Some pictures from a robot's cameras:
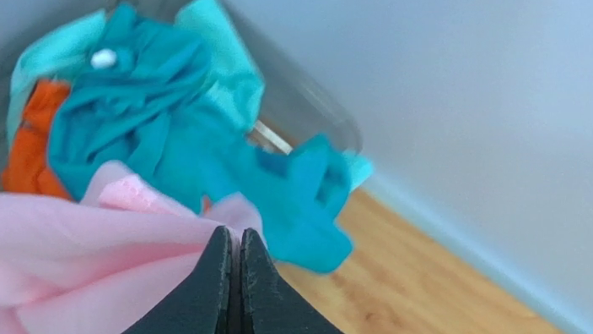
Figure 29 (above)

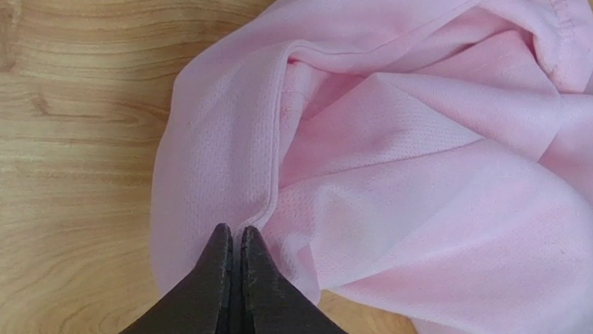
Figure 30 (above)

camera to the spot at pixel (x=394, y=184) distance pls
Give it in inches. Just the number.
8.3

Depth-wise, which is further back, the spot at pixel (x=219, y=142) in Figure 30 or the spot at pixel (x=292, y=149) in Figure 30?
spot at pixel (x=292, y=149) in Figure 30

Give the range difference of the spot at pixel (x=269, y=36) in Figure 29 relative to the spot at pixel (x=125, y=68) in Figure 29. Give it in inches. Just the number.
4.7

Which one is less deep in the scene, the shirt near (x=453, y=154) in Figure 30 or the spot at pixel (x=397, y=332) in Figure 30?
shirt near (x=453, y=154) in Figure 30

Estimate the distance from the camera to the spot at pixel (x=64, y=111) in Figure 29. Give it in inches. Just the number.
19.1

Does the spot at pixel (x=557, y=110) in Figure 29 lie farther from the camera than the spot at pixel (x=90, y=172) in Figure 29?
Yes

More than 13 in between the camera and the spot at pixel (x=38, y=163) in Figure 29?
Yes

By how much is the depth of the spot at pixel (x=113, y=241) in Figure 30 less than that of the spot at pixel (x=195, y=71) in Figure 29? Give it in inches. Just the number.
14.2

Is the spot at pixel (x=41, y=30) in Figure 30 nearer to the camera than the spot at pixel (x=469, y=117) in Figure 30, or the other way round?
spot at pixel (x=41, y=30) in Figure 30

